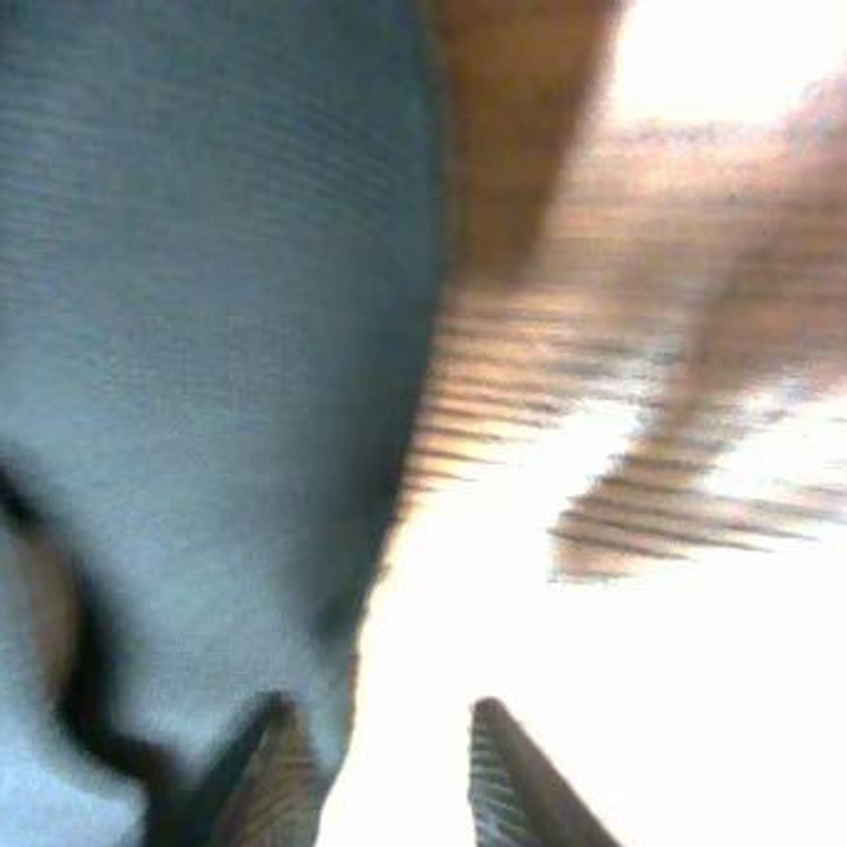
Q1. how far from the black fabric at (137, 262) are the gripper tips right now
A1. 6 cm

